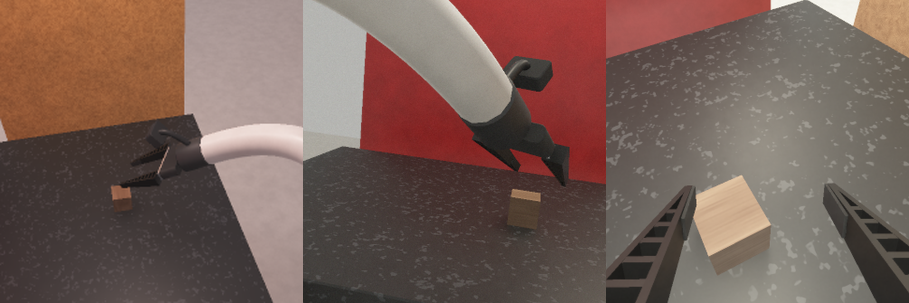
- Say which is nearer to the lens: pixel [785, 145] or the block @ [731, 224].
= block @ [731, 224]
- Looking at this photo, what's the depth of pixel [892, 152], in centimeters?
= 29.5
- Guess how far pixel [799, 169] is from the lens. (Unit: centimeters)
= 28.2
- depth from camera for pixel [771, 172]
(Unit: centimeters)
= 28.0
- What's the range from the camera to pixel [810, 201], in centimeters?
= 25.9
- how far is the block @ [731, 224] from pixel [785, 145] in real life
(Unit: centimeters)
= 13.2
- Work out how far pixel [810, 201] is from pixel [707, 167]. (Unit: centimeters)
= 11.0
